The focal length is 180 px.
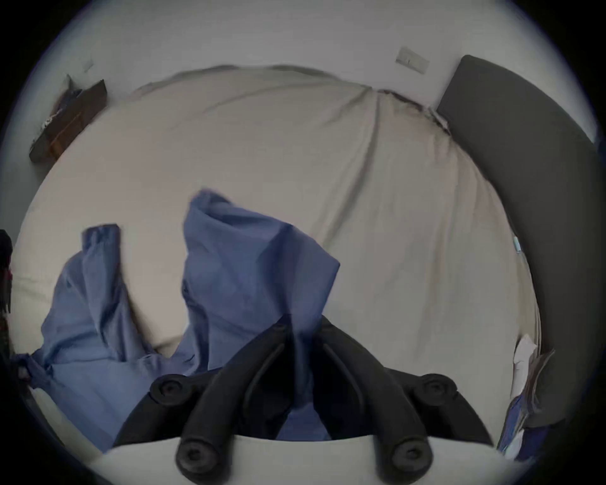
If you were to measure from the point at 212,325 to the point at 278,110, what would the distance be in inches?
15.24

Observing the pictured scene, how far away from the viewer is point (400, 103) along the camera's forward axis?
1.948 feet

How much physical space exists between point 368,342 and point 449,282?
0.139 metres

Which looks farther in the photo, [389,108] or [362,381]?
[389,108]

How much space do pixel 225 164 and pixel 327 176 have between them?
13.4cm

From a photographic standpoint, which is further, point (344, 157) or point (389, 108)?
point (389, 108)

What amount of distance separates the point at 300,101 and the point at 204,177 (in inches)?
12.84

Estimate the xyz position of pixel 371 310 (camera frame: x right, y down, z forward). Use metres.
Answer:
(0.063, 0.062, 0.149)

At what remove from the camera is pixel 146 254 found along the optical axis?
0.452 feet

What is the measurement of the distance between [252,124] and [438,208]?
345 millimetres

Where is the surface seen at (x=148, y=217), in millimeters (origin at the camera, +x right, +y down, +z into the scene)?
(-178, -29, 156)

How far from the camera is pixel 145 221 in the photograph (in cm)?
15.4

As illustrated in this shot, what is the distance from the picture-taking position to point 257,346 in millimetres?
74

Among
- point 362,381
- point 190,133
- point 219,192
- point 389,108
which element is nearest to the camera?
point 362,381

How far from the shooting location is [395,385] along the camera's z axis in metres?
0.045

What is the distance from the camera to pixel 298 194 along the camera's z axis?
0.648ft

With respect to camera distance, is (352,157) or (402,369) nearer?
(402,369)

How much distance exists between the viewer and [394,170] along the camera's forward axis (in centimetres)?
25.7

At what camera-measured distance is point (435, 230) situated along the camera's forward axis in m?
0.210

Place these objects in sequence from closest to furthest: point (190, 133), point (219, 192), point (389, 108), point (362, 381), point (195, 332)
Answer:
point (362, 381)
point (195, 332)
point (219, 192)
point (190, 133)
point (389, 108)

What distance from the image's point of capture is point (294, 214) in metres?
0.184

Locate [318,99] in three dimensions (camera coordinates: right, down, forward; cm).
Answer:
(4.0, -37.3, 37.3)

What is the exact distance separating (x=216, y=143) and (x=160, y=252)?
18.3 cm
